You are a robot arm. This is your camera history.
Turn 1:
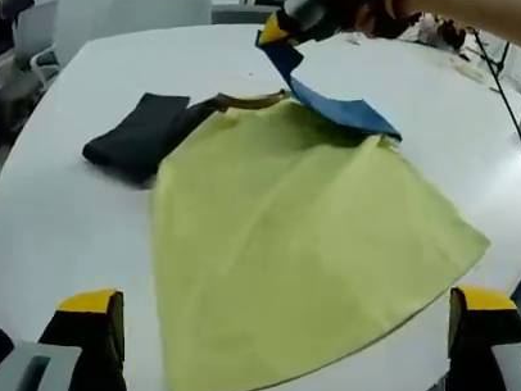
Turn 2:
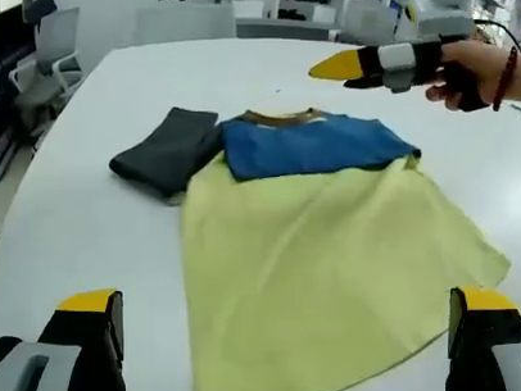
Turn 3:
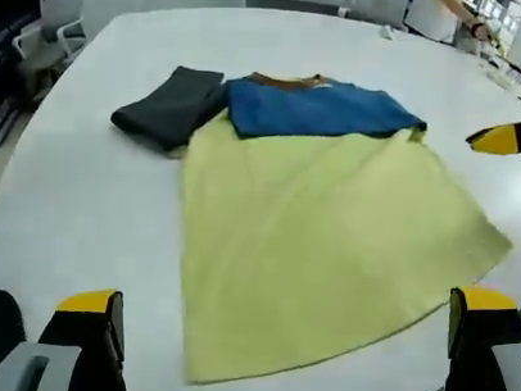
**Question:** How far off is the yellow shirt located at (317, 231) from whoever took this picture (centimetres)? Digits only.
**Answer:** 23.8

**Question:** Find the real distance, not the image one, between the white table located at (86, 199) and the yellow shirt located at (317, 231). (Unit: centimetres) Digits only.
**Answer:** 22.8

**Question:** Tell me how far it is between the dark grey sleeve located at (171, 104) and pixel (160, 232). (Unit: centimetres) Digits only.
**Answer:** 18.4

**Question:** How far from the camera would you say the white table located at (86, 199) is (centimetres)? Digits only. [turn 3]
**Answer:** 23.5

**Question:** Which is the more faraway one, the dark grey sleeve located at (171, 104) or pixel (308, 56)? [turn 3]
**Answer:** pixel (308, 56)

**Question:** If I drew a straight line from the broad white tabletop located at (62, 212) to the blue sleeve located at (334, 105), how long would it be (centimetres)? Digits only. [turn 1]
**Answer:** 44.9

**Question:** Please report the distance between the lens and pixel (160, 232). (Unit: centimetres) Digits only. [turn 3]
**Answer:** 22.4

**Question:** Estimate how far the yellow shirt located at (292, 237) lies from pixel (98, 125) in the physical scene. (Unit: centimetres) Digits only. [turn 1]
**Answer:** 34.8

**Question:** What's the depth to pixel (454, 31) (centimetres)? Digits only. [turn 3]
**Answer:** 111.6

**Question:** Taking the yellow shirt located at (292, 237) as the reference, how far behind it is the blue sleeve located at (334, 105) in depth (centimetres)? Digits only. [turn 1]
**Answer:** 19.8

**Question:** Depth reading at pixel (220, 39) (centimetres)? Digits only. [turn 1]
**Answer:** 74.4

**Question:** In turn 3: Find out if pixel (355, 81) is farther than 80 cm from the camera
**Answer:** no

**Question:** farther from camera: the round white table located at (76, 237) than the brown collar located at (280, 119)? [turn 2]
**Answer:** no

